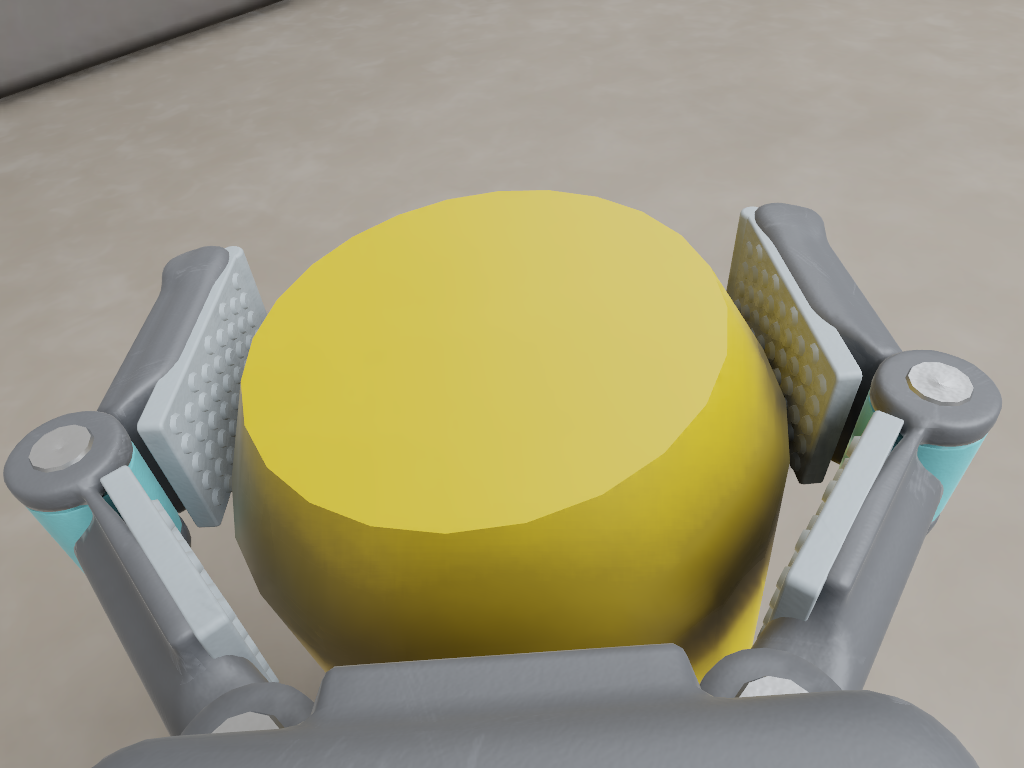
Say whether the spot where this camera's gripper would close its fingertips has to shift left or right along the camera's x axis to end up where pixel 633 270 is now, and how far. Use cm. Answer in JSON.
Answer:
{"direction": "right", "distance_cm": 2.1}

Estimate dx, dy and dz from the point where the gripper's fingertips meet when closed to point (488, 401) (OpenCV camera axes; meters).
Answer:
(0.000, 0.020, -0.041)

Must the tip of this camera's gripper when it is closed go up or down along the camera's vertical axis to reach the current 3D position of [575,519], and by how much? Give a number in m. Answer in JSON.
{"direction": "down", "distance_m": 0.033}

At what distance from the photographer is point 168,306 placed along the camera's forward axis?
4.61 inches

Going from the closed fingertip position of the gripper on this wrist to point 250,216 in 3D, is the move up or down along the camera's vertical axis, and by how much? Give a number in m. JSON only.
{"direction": "up", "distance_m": 0.106}

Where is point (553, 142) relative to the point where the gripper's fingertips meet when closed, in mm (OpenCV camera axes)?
(37, -179, 457)

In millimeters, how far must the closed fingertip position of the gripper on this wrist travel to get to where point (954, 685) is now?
248

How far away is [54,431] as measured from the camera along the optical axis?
0.097 meters

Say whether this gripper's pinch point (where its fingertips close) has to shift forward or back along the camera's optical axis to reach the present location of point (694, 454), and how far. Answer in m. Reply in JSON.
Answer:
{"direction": "back", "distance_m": 0.047}

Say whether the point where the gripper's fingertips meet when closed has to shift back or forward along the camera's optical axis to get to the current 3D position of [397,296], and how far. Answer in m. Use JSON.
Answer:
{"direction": "back", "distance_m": 0.022}

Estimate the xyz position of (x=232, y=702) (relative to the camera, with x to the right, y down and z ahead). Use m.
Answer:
(-0.027, 0.030, 0.070)

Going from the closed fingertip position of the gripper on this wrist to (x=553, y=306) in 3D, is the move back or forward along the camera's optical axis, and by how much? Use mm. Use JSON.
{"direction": "back", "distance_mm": 30}

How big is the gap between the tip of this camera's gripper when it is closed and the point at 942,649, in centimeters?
24.9

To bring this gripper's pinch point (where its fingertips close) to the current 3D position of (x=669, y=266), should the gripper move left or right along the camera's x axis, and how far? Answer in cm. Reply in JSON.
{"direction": "right", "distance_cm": 2.6}

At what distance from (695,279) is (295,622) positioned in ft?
0.240

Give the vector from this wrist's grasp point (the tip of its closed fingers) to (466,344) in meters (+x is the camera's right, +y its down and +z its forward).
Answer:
(-0.003, 0.012, -0.032)

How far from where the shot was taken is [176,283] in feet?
0.398

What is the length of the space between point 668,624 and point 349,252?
7.7cm

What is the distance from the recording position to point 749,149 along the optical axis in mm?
564

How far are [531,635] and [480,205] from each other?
0.242 feet
